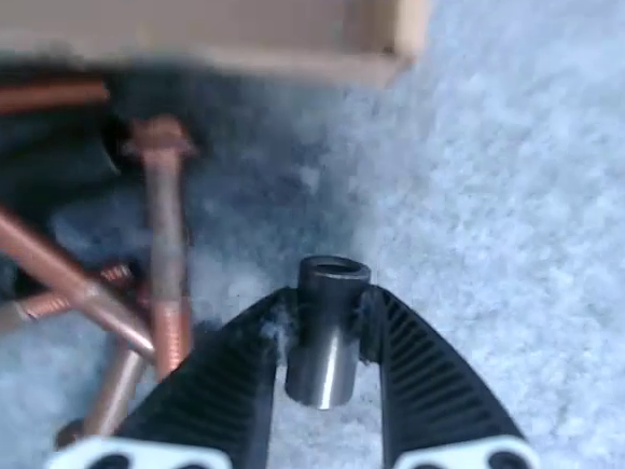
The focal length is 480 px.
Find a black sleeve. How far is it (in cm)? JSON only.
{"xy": [322, 356], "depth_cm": 11.5}
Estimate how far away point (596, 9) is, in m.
0.129
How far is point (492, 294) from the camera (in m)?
0.140
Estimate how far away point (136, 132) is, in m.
0.120
